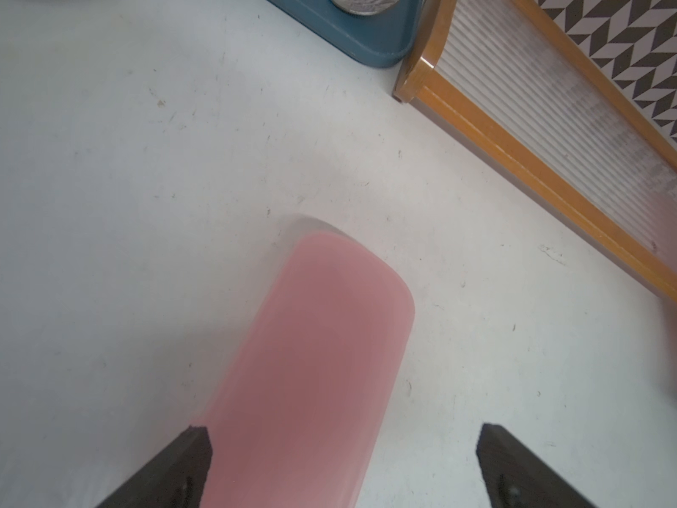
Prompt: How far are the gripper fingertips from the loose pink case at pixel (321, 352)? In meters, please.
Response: 0.051

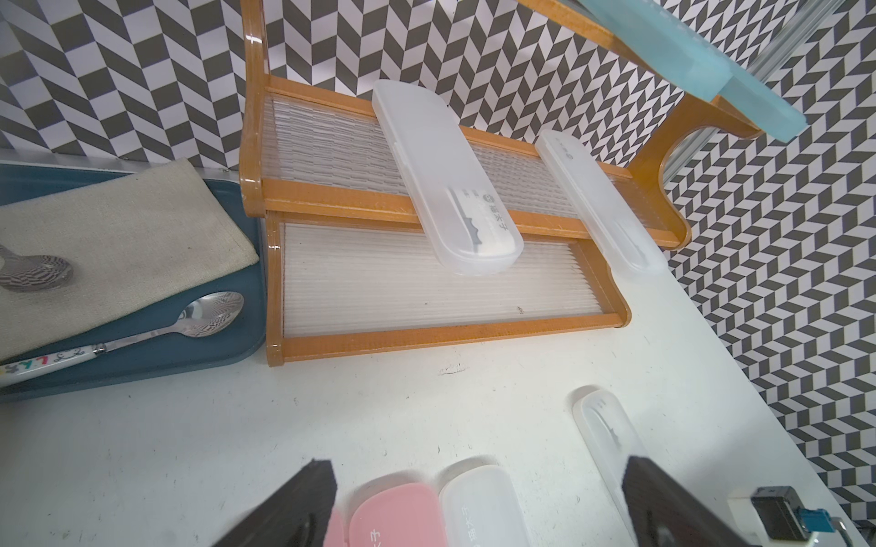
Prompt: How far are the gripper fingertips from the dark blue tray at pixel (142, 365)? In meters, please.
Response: 0.308

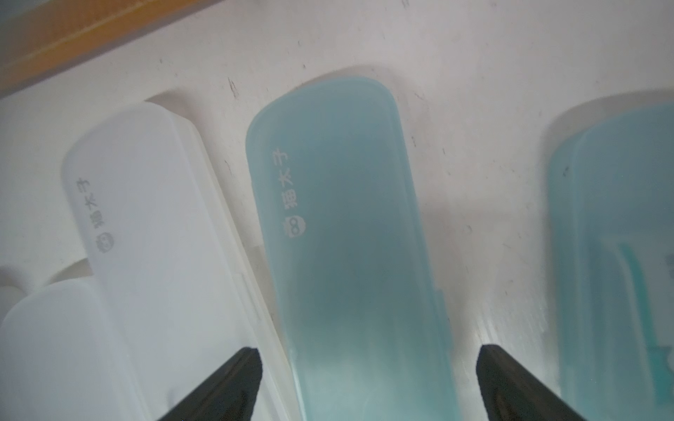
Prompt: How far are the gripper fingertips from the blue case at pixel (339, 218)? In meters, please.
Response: 0.053

